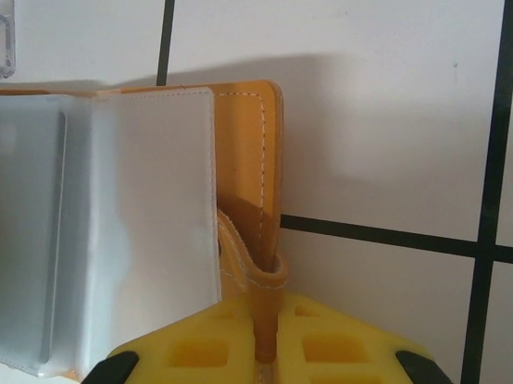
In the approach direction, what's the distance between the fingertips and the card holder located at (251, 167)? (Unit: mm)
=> 15 mm
